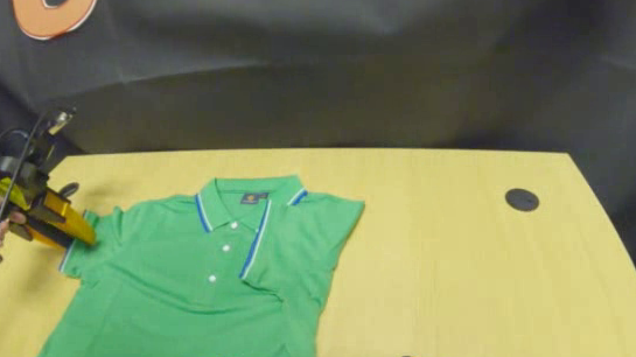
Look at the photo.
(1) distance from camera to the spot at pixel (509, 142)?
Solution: Approx. 0.604 m
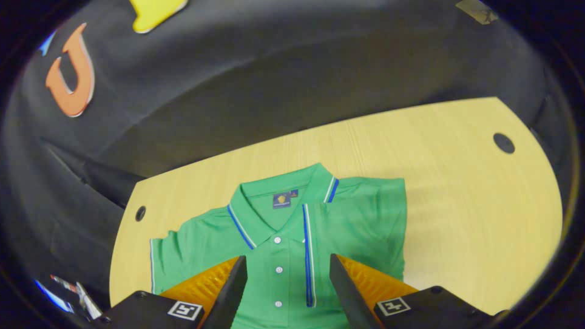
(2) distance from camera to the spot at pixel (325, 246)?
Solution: Approx. 0.210 m
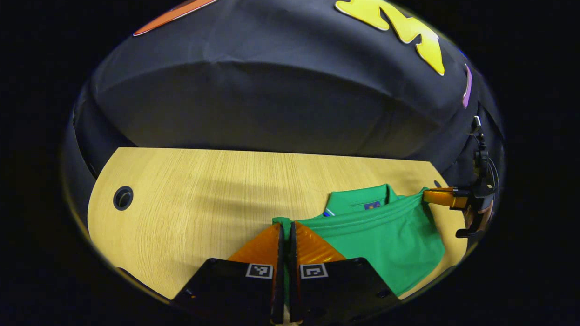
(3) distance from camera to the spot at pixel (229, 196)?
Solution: Approx. 0.183 m
